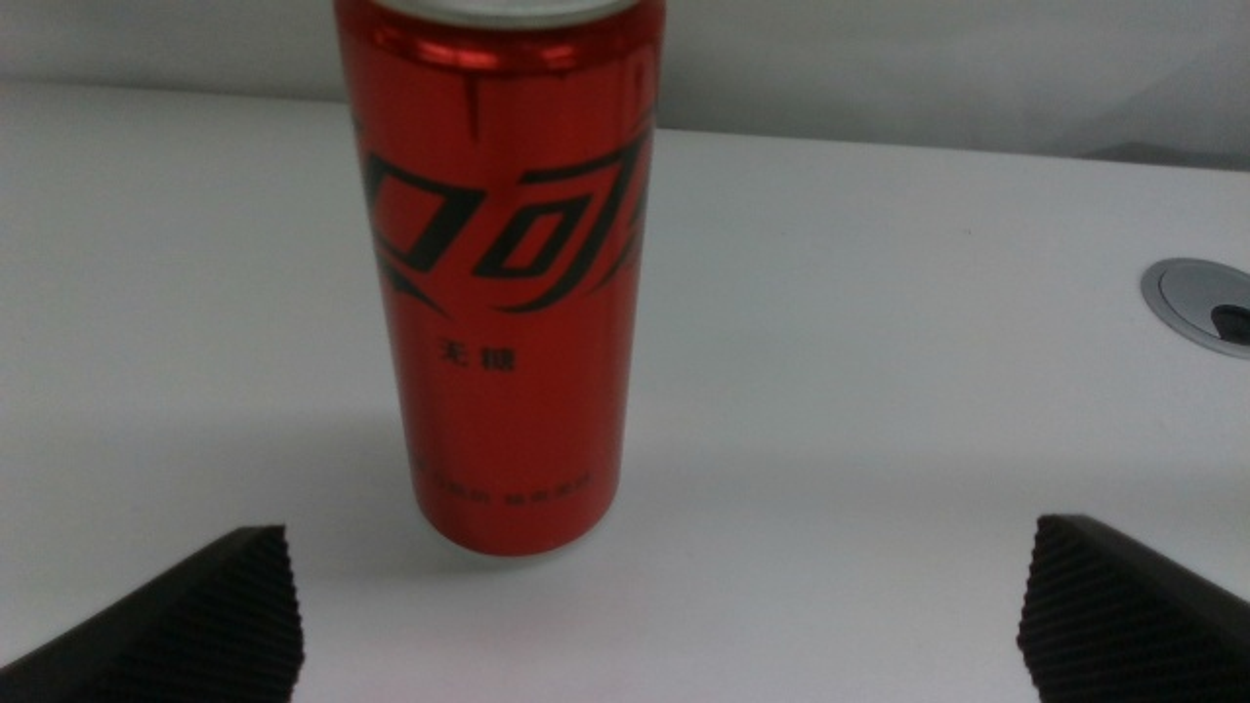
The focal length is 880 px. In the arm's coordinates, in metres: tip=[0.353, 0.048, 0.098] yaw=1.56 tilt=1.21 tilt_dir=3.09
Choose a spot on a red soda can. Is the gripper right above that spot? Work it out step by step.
Red soda can: pixel (500, 86)
Spot straight below the gripper: below the image
Error right in the image ≈ -0.030 m
Error up in the image ≈ 0.061 m
Image right, in the arm's axes = (cos(yaw), sin(yaw)) = (cos(1.56), sin(1.56)) = (0.011, 1.000)
Image up, in the arm's axes = (-sin(yaw), cos(yaw)) = (-1.000, 0.011)
Move = error right × image right + error up × image up = -0.030 × (0.011, 1.000) + 0.061 × (-1.000, 0.011) = (-0.061, -0.029) m
Goal = tip + move = (0.353, 0.048) + (-0.061, -0.029) = (0.292, 0.019) m
Length of the move = √((-0.061)² + (-0.029)²) = 0.068 m
Lined up (within 0.02 m)? 0.068 ≥ 0.02, so no
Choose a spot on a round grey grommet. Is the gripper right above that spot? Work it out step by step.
Round grey grommet: pixel (1196, 289)
Spot straight below the gripper: below the image
Error right in the image ≈ 0.221 m
Error up in the image ≈ 0.206 m
Image right, in the arm's axes = (cos(yaw), sin(yaw)) = (cos(1.56), sin(1.56)) = (0.011, 1.000)
Image up, in the arm's axes = (-sin(yaw), cos(yaw)) = (-1.000, 0.011)
Move = error right × image right + error up × image up = 0.221 × (0.011, 1.000) + 0.206 × (-1.000, 0.011) = (-0.204, 0.223) m
Goal = tip + move = (0.353, 0.048) + (-0.204, 0.223) = (0.149, 0.271) m
Length of the move = √((-0.204)² + 0.223²) = 0.302 m
Lined up (within 0.02 m)? 0.302 ≥ 0.02, so no
